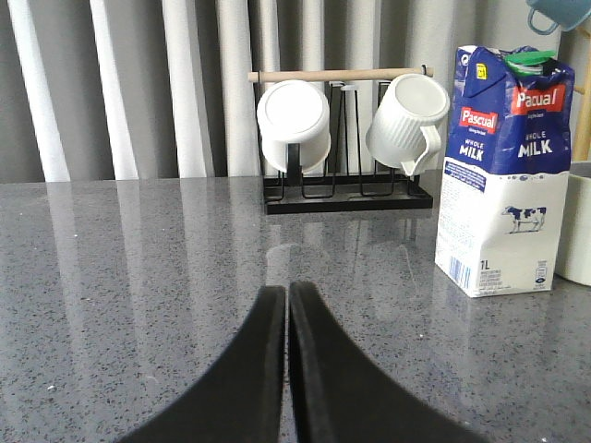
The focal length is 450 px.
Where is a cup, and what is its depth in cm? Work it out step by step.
Pixel: (403, 138)
Edge pixels: (391, 166), (432, 79)
Apparent size = √((432 − 391)² + (166 − 79)²) = 96 px
Physical size ≈ 11.8 cm
Distance from the camera = focal length × physical size ÷ apparent size = 450 × 11.8 ÷ 96 = 55.3 cm
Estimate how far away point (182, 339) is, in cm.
33.6
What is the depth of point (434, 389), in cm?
28.5
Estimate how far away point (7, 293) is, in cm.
40.5
